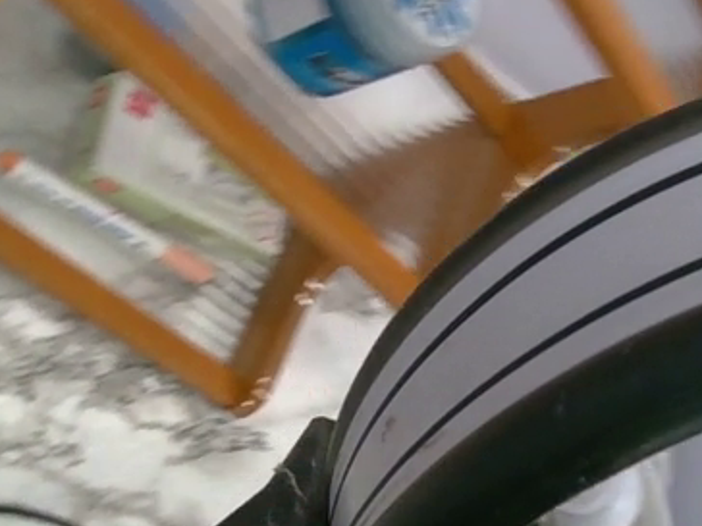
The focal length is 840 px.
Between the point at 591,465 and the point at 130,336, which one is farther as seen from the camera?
the point at 130,336

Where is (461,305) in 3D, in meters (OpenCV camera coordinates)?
(0.012, 0.004, 0.087)

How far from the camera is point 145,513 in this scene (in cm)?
46.9

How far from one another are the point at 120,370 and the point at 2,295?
0.246 feet

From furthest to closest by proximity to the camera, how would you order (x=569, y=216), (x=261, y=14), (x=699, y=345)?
(x=261, y=14), (x=569, y=216), (x=699, y=345)

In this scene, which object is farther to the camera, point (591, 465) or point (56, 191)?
point (56, 191)

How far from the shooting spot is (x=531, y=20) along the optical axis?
657 mm

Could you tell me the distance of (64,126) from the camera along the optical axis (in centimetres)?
43.0

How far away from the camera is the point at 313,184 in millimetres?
375

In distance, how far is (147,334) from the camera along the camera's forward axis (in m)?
0.464

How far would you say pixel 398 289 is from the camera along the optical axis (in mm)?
402

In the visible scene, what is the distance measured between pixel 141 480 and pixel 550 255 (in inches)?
17.03

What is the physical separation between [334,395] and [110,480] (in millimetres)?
175

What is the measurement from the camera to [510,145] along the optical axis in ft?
1.429

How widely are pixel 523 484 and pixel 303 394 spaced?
50.2 centimetres

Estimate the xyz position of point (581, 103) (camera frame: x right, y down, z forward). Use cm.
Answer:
(11.2, -7.7, 40.4)

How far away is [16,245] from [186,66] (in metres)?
0.151

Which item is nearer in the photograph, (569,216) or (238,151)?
(569,216)

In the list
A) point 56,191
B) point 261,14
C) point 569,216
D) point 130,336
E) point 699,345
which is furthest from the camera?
point 130,336

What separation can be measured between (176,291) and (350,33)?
22.9 centimetres

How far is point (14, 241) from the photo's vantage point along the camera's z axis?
0.425 metres

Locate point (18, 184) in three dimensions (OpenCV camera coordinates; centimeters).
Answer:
(-16.3, -3.8, 42.6)

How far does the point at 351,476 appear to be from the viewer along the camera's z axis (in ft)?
0.294
